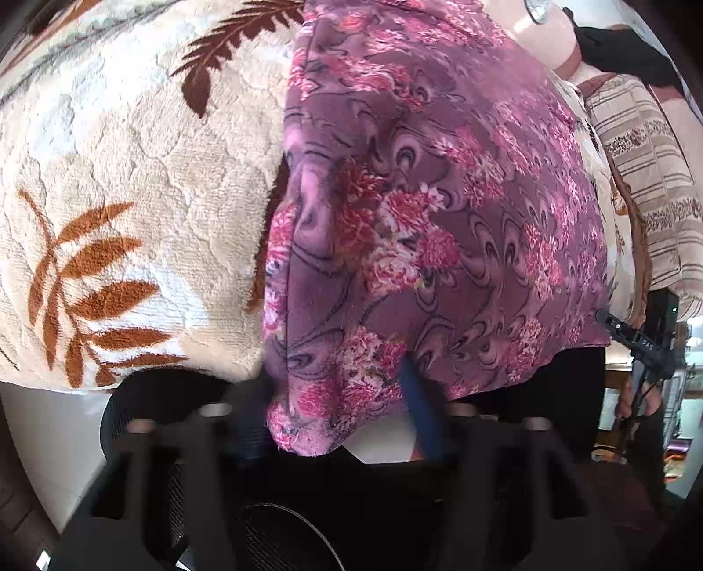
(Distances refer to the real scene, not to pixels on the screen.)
Tell me the distance between the spot at pixel (388, 235) and the spot at pixel (390, 217).
0.3 in.
How far does the spot at pixel (210, 410) lie from the point of view of this shot?
Options: 5.2 in | 2.6 in
2.6 in
Next, the distance between the spot at pixel (176, 287) and the spot at pixel (156, 185).
Options: 0.2 in | 0.9 in | 0.5 in | 1.8 in
1.8 in
Estimate the distance from the camera to the spot at pixel (302, 343).
Options: 3.7 in | 9.5 in | 5.9 in
3.7 in
Camera distance of the spot at pixel (188, 430)?
Options: 2.2 in | 0.7 in | 0.4 in | 1.3 in
2.2 in
Let me know the depth of the spot at pixel (176, 287).
Options: 2.0 in | 3.8 in
3.8 in
